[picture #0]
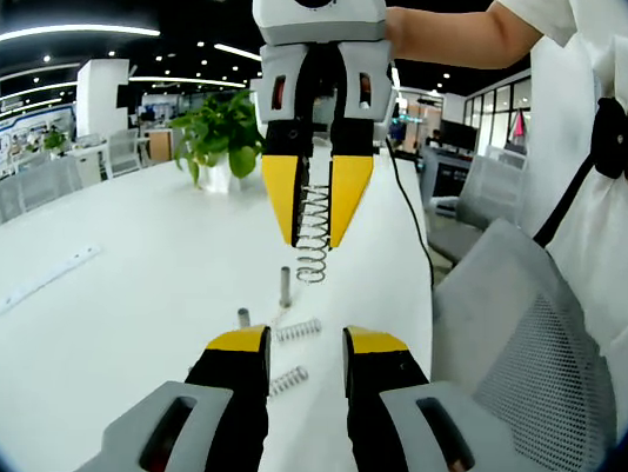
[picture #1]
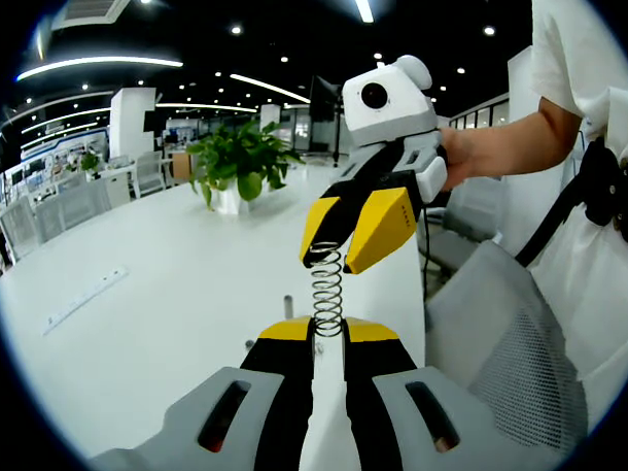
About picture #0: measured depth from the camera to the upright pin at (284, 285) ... 304mm
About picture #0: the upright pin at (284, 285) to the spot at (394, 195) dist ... 633mm
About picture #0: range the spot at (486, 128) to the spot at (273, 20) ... 5788mm
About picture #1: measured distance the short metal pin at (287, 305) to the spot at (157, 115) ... 4153mm
